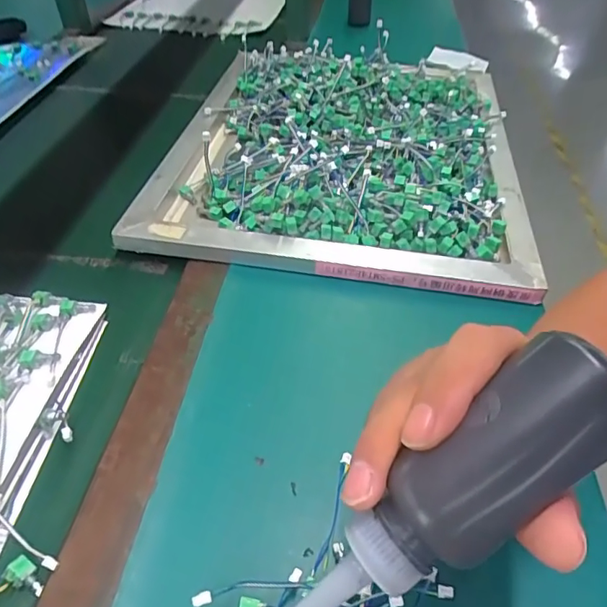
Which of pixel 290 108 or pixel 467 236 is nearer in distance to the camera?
pixel 467 236

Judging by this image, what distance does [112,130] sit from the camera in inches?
32.30

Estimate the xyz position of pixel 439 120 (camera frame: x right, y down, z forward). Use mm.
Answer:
(189, -255, 685)

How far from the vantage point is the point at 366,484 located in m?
0.170

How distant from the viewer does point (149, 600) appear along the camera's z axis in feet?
0.938

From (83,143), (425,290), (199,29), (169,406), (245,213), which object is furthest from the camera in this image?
(199,29)

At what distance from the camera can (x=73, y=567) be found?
30.0 centimetres

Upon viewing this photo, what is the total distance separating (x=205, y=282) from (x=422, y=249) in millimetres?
218

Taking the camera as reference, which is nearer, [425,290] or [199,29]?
[425,290]

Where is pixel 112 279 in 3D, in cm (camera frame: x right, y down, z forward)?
(-19.8, -2.5, 51.2)

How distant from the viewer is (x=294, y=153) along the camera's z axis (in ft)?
1.880

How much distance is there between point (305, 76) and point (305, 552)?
69.0 centimetres

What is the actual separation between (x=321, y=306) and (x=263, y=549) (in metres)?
0.225

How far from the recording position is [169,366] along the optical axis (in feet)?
1.332

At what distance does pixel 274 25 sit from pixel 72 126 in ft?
2.041

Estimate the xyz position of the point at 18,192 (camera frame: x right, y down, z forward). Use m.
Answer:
(-0.395, -0.153, 0.683)

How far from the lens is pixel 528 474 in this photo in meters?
0.164

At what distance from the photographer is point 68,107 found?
2.685ft

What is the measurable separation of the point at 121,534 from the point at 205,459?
0.069 metres

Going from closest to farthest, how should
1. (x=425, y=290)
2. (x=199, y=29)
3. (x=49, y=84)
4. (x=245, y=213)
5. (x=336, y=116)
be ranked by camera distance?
1. (x=425, y=290)
2. (x=245, y=213)
3. (x=336, y=116)
4. (x=49, y=84)
5. (x=199, y=29)

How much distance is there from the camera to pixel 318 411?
15.10 inches

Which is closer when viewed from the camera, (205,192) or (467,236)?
(467,236)

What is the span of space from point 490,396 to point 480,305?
0.319 metres
